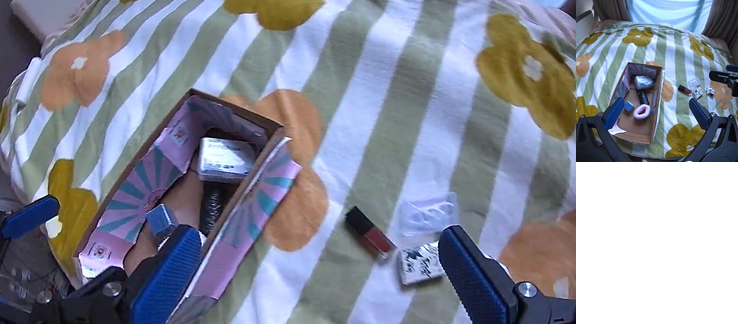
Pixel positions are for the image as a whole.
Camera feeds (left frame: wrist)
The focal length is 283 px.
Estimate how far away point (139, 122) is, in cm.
46.0
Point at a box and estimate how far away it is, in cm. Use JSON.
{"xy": [244, 234], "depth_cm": 33.5}
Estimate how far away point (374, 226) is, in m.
0.352
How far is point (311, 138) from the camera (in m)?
0.428
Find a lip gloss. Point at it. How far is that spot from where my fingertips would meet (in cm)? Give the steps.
Where the fingertips would meet: pixel (320, 224), depth ≈ 12.9 cm
Lip gloss: pixel (369, 232), depth ≈ 35.1 cm
Ahead = object depth - fingertip depth = 35.1 - 12.9 = 22.2 cm
Right of the fingertips ≈ 6.6 cm
Down from the fingertips ≈ 7.4 cm
Total distance = sqrt(ahead^2 + right^2 + down^2) = sqrt(22.2^2 + 6.6^2 + 7.4^2) = 24.3 cm
